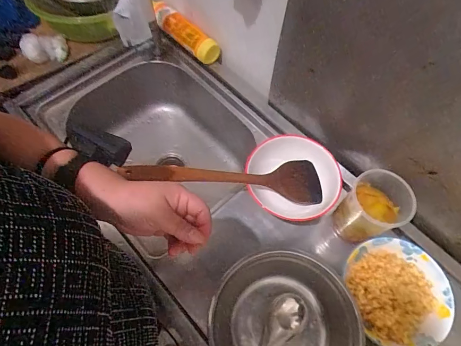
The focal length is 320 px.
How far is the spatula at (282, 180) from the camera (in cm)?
59.0
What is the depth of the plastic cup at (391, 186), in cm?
57.4
